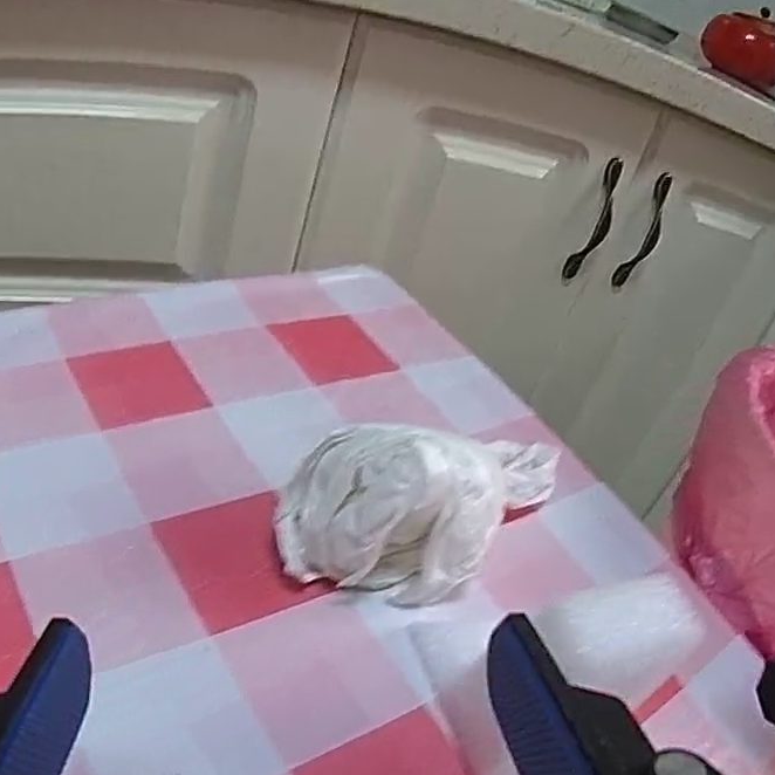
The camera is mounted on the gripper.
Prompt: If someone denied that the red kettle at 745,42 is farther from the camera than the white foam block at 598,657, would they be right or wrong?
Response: wrong

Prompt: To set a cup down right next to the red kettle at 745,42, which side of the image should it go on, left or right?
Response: right

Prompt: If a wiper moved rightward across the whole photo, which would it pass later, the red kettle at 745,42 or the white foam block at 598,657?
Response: the red kettle

